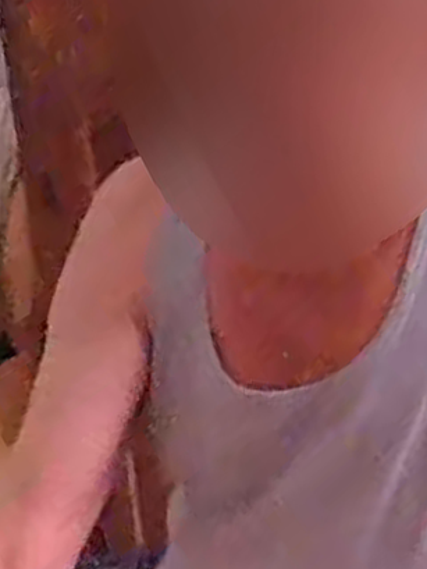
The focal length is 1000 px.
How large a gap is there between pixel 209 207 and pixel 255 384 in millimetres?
154

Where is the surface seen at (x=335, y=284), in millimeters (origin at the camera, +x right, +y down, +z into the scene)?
(81, 0, 655)

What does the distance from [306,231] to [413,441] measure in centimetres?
15.9

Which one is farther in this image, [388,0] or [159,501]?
[159,501]

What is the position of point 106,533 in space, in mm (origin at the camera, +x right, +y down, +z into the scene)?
(-84, 198, 822)

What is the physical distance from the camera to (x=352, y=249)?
0.641m

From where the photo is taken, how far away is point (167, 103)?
0.759 m

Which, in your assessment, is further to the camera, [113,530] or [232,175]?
[113,530]

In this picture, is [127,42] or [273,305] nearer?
[273,305]

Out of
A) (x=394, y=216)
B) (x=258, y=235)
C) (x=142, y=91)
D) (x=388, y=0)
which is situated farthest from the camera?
(x=142, y=91)

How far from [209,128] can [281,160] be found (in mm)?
99

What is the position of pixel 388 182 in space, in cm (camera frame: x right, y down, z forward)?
(10.9, -6.3, 61.6)

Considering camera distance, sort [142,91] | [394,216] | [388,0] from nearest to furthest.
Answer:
[388,0] < [394,216] < [142,91]

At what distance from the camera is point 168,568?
0.811m

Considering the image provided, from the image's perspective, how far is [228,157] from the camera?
717 millimetres

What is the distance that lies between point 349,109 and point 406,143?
4.1 cm

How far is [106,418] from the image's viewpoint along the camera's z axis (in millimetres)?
797

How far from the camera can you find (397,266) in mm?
638

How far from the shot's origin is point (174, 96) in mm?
748

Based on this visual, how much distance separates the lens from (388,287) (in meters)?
0.643

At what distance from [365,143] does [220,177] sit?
15.5 cm

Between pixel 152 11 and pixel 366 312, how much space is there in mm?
272

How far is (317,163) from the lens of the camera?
627 millimetres
